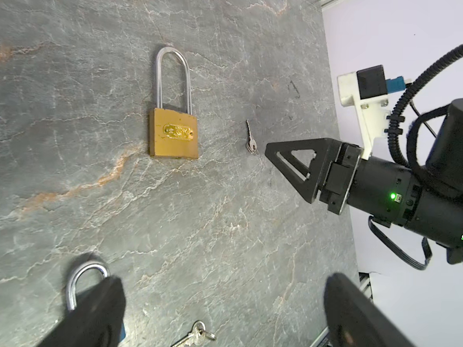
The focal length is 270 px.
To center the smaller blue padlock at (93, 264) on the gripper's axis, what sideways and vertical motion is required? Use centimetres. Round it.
left 10 centimetres / down 8 centimetres
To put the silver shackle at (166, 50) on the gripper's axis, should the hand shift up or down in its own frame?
up
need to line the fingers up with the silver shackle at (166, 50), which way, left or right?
left
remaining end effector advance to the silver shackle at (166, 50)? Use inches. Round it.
10 inches
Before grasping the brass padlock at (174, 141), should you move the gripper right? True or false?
false
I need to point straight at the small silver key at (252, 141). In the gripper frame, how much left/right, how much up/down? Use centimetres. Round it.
right 5 centimetres / down 9 centimetres
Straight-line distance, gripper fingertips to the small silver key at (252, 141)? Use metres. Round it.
0.31 metres
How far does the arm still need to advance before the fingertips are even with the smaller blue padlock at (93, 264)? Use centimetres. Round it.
8 centimetres
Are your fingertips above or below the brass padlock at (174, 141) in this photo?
below
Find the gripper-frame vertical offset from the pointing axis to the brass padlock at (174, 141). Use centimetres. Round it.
down 3 centimetres
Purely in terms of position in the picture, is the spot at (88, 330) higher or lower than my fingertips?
lower
